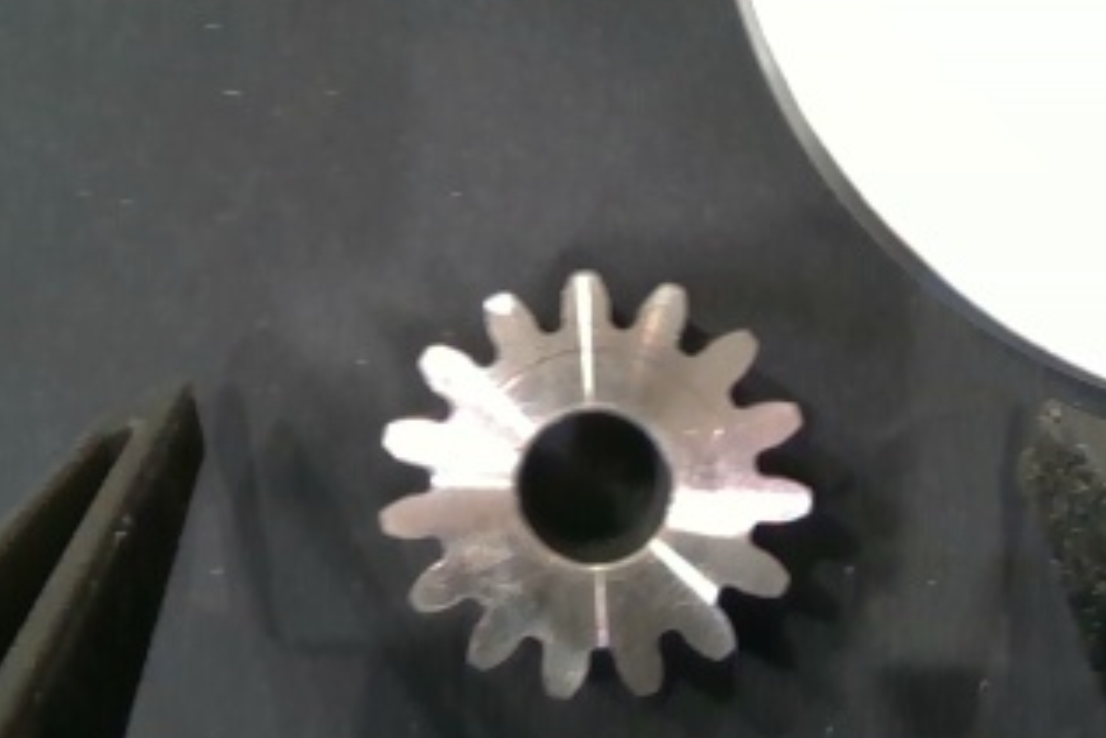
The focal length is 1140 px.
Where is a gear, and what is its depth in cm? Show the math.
Position in the image: (593, 505)
Edges: (586, 274), (602, 648)
Size in pixels = √((602 - 586)² + (648 - 274)²) = 374 px
Physical size ≈ 3.9 cm
Depth = focal length × physical size / size in pixels = 1140 × 3.9 / 374 = 11.9 cm
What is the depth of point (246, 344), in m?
0.135
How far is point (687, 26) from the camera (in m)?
0.130
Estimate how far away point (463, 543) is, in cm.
11.9
